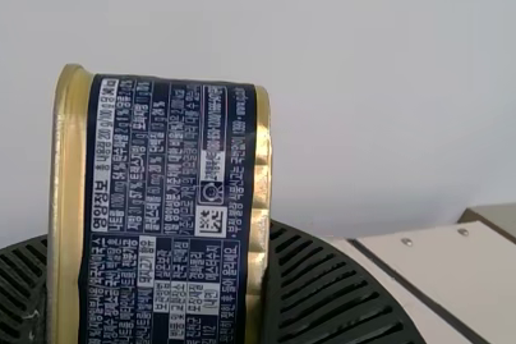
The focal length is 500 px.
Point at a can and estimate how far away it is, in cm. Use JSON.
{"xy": [160, 216], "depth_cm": 10.4}
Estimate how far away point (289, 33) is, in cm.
41.1
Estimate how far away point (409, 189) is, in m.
0.66
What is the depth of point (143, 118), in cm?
10.4
